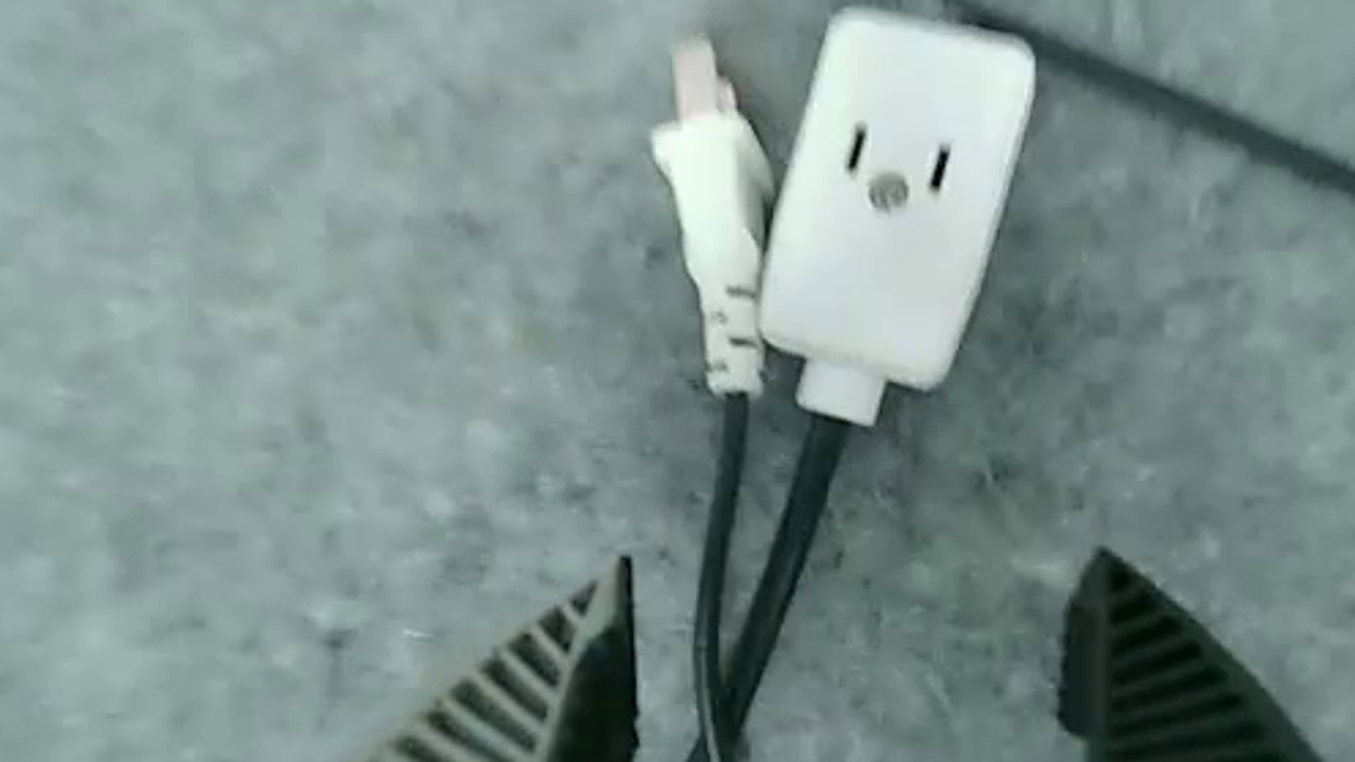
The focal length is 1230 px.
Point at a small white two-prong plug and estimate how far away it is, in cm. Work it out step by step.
Pixel: (711, 157)
Opposite edges: (683, 44), (761, 368)
Size in pixels = sqrt((761 - 683)^2 + (368 - 44)^2) = 333 px
Actual size ≈ 5.2 cm
Depth = focal length * actual size / size in pixels = 1230 * 5.2 / 333 = 19.2 cm
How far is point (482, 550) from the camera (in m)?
0.195
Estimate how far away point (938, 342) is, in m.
0.174
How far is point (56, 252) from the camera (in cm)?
21.8
